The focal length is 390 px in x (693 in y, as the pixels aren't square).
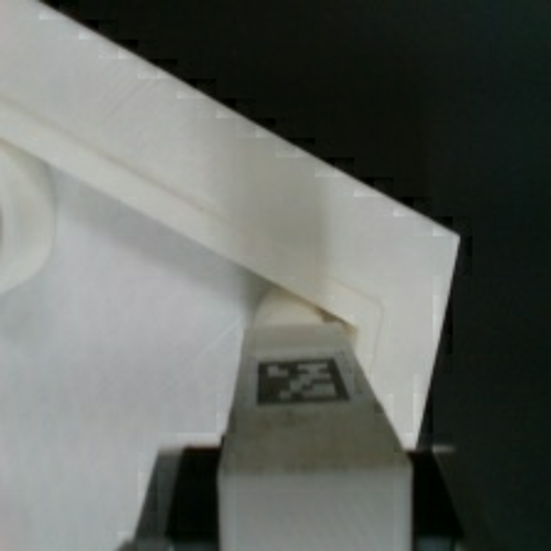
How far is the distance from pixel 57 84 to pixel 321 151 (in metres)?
0.09

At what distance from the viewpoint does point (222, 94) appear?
153 millimetres

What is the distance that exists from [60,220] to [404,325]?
13.6 centimetres

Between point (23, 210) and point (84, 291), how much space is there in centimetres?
2.9

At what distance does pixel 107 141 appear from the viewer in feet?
0.42

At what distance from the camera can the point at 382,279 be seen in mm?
134

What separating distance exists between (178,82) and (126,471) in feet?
0.33

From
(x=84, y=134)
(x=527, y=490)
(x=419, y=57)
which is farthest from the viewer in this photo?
(x=527, y=490)

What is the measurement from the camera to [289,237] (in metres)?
0.13

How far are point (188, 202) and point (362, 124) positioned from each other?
0.232 ft

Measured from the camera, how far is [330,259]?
0.437 ft

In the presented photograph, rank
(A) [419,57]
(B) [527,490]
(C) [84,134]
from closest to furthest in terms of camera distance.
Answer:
(C) [84,134] → (A) [419,57] → (B) [527,490]

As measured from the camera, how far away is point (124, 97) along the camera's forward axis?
12.7 cm

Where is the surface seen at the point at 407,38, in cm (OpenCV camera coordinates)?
(4.9, -5.1, 15.1)

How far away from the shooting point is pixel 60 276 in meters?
0.16

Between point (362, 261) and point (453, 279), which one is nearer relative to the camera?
point (362, 261)

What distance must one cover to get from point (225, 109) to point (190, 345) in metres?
0.06

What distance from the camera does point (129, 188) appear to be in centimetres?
13.0

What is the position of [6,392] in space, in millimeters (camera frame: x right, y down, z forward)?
(-116, 29, 165)

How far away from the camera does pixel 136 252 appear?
0.521 ft

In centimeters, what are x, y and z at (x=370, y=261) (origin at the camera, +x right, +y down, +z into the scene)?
(3.1, -0.2, 13.3)

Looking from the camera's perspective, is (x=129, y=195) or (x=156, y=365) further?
(x=156, y=365)
